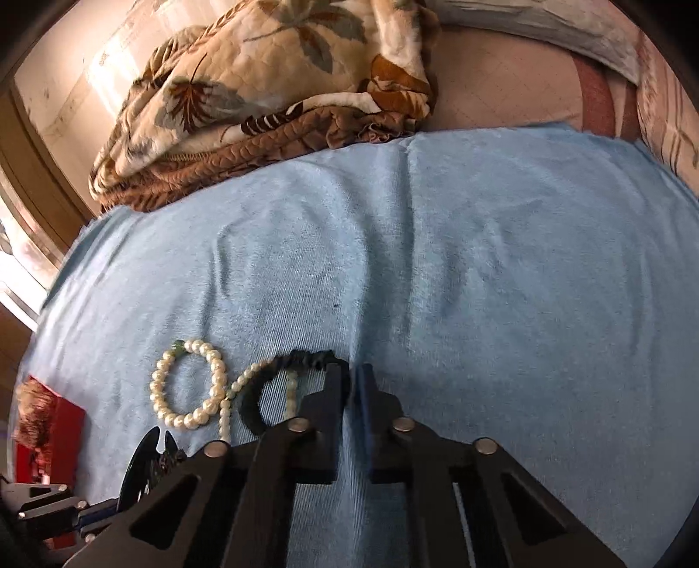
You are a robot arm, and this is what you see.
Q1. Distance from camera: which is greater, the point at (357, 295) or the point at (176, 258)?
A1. point at (176, 258)

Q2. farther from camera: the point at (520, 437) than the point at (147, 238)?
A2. no

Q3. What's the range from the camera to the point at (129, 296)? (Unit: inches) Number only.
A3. 9

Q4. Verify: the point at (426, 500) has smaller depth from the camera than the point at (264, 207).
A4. yes

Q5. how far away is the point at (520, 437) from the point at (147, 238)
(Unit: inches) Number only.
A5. 18

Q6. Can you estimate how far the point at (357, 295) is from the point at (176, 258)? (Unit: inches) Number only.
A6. 9

